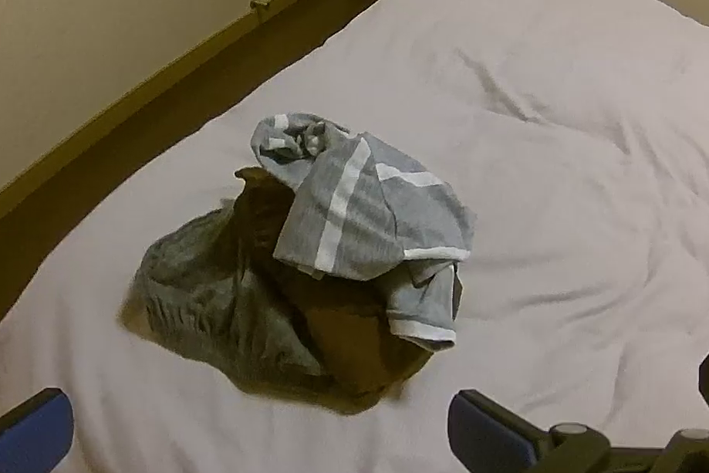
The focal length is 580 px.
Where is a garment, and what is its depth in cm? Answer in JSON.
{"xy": [369, 214], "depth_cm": 46.8}
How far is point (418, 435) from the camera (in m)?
0.50
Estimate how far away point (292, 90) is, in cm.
84.2
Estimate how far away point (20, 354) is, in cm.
63.3
